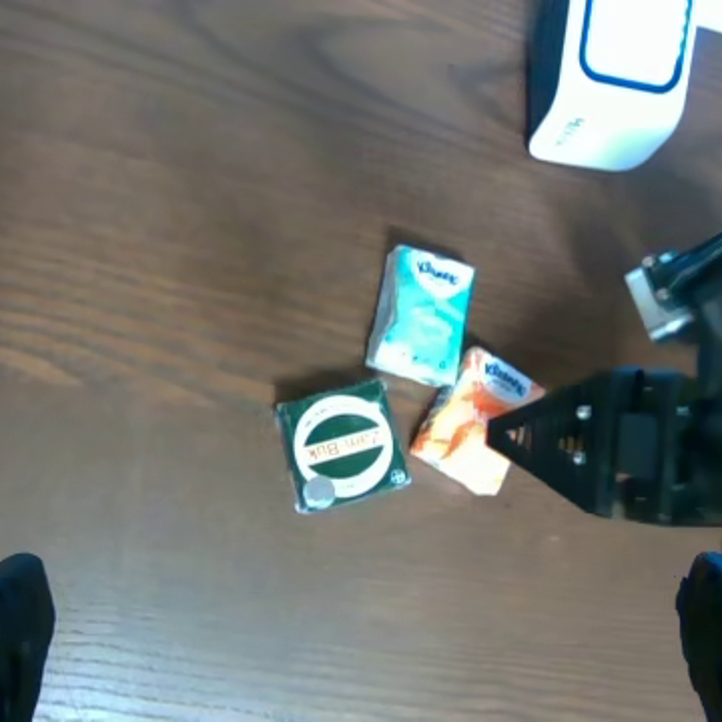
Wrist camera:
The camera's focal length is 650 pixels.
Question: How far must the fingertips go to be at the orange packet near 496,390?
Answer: Approx. 29.8 cm.

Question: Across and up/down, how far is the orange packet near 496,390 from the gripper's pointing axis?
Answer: Right: 7.9 cm and down: 11.0 cm.

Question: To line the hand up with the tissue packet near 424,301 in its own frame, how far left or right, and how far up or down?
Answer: Right: 3.7 cm and down: 6.3 cm.

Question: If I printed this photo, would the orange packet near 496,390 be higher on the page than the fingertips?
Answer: Yes.

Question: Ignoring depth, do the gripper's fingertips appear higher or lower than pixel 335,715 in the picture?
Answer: Higher.

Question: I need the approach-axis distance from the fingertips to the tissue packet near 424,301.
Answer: Approx. 28.5 cm.

